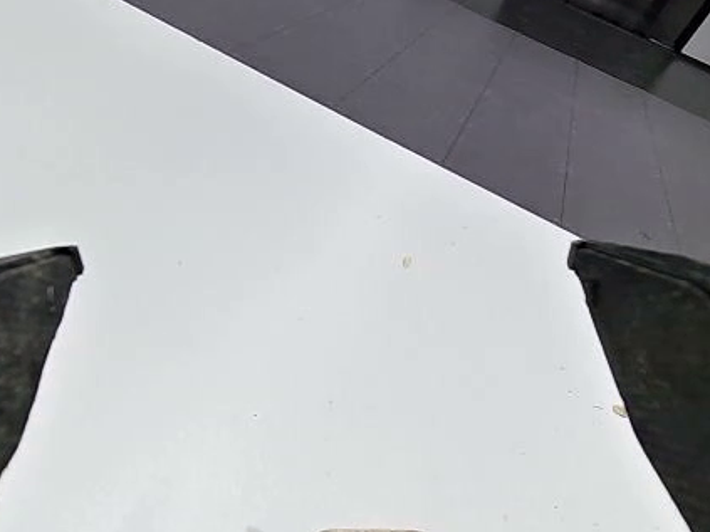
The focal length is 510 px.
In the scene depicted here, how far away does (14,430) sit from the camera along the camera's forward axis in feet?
0.260

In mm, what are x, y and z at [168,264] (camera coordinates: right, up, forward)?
(-94, 1, 256)

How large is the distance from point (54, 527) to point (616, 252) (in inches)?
7.18

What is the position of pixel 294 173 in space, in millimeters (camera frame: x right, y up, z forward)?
(-42, 64, 343)

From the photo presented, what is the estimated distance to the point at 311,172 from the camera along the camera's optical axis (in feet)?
1.153

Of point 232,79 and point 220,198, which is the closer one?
point 220,198

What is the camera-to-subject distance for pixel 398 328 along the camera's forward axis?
0.907 ft

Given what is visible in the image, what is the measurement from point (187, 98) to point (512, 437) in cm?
30.7

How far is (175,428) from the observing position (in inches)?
7.85

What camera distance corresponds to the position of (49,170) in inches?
10.80

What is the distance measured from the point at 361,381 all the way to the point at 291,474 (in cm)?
5.7

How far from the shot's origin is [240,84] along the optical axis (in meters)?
0.399

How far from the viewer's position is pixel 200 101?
1.201ft

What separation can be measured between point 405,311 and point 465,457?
8.4 centimetres

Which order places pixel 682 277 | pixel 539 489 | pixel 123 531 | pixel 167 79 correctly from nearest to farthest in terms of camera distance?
pixel 682 277, pixel 123 531, pixel 539 489, pixel 167 79

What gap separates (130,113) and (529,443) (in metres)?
0.310

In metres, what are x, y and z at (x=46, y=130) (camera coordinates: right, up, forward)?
(-0.181, 0.080, 0.295)

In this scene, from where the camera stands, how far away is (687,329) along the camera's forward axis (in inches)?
2.67

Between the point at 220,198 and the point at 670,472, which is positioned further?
the point at 220,198

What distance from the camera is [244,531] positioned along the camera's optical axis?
0.600 ft

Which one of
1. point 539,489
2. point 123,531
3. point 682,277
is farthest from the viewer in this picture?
point 539,489

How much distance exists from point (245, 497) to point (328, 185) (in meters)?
0.211

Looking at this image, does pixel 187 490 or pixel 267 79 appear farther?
pixel 267 79
